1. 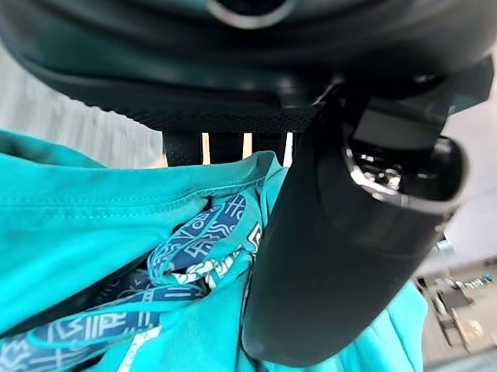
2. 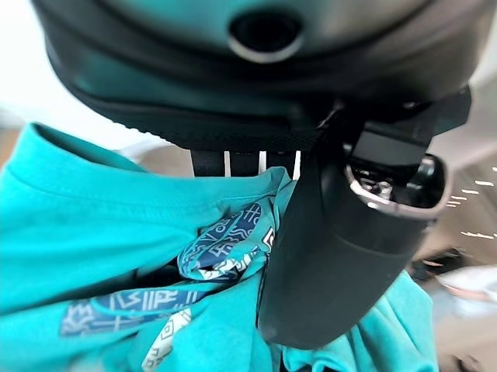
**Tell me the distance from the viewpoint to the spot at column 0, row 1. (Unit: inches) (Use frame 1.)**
1.7 inches

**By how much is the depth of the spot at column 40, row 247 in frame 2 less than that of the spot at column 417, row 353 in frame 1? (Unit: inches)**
1.0 inches

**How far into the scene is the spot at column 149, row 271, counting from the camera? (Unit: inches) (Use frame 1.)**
3.7 inches

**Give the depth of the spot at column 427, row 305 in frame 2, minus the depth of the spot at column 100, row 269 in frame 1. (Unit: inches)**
1.3 inches

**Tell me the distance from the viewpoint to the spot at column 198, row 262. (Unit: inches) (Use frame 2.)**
3.5 inches

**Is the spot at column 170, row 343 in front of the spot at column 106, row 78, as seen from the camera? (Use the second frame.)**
nope

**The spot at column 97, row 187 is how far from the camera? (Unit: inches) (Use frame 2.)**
3.3 inches

